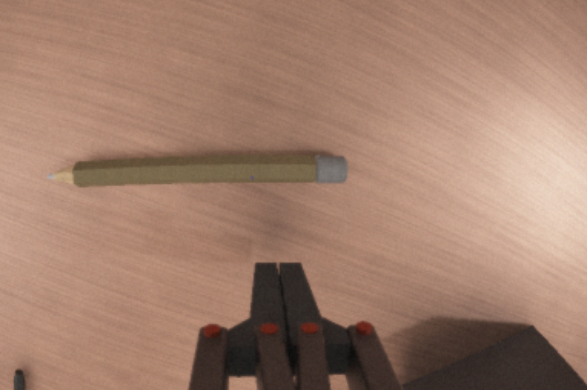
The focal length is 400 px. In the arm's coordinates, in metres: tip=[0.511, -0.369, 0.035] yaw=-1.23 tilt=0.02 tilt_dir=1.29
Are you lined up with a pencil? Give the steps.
Pencil: pixel (206, 171)
Going straight down, the gripper lands at: (275, 257)
Error right in the image ≈ -0.026 m
Error up in the image ≈ 0.038 m
Image right, in the arm's axes = (cos(yaw), sin(yaw)) = (cos(-1.23), sin(-1.23)) = (0.334, -0.942)
Image up, in the arm's axes = (-sin(yaw), cos(yaw)) = (0.942, 0.334)
Move = error right × image right + error up × image up = -0.026 × (0.334, -0.942) + 0.038 × (0.942, 0.334) = (0.027, 0.037) m
New position = tip + move = (0.511, -0.369) + (0.027, 0.037) = (0.538, -0.332) m
Distance to move = √(0.027² + 0.037²) = 0.046 m
Lined up (within 0.02 m)? 0.046 ≥ 0.02, so no
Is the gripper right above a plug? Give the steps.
Plug: pixel (19, 389)
Going straight down, the gripper lands at: (275, 257)
Error right in the image ≈ -0.142 m
Error up in the image ≈ -0.080 m
Image right, in the arm's axes = (cos(yaw), sin(yaw)) = (cos(-1.23), sin(-1.23)) = (0.334, -0.942)
Image up, in the arm's axes = (-sin(yaw), cos(yaw)) = (0.942, 0.334)
Move = error right × image right + error up × image up = -0.142 × (0.334, -0.942) + (-0.080) × (0.942, 0.334) = (-0.123, 0.107) m
New position = tip + move = (0.511, -0.369) + (-0.123, 0.107) = (0.388, -0.262) m
Distance to move = √((-0.123)² + 0.107²) = 0.163 m
Lined up (within 0.02 m)? 0.163 ≥ 0.02, so no
